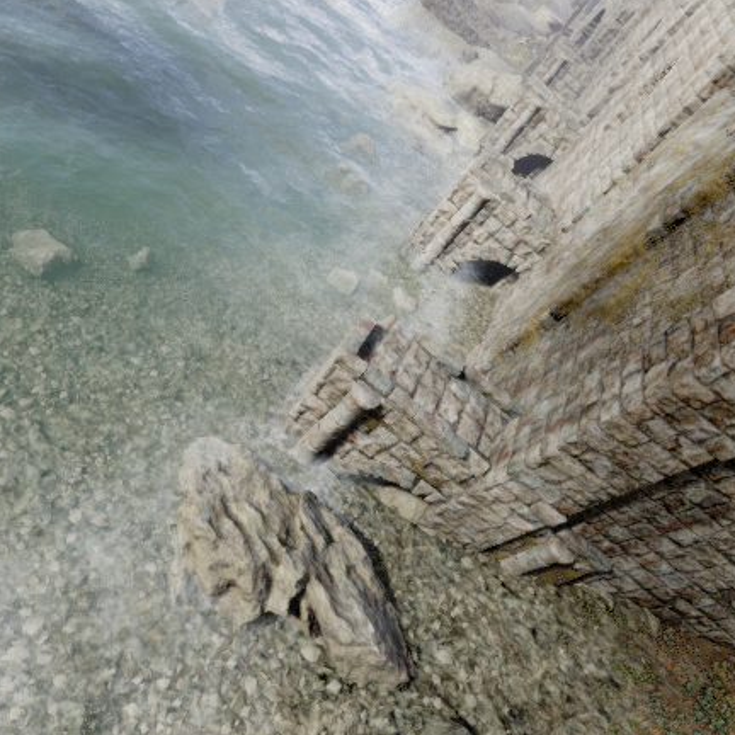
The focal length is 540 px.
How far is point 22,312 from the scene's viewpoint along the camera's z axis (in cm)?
1064

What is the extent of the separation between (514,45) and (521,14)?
913 centimetres

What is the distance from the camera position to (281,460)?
10964mm

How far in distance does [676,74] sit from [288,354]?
14.9 meters

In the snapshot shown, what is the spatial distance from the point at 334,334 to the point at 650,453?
8374 mm

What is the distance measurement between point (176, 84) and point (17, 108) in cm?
617

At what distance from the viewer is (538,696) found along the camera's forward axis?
30.0 feet

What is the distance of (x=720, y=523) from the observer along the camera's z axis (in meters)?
8.65

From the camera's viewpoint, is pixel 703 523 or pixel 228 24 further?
pixel 228 24

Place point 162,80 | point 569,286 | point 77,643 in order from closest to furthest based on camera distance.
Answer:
point 77,643 → point 569,286 → point 162,80

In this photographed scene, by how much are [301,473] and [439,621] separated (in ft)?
12.1

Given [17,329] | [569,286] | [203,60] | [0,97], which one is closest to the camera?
[17,329]

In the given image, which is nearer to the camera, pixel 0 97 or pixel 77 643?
pixel 77 643

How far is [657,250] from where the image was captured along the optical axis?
10.7 m

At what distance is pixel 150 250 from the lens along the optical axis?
12863mm

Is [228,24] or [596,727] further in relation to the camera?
[228,24]

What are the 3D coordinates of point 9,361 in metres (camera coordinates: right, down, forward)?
(-6.71, -0.11, 9.83)

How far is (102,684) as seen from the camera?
7329 mm

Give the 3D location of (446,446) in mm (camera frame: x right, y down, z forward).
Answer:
(1351, 1384, 9559)

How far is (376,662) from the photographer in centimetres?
827

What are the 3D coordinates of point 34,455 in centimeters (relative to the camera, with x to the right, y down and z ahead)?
(-568, 150, 897)

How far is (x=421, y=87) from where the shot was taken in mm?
27333

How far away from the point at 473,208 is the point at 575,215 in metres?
2.86
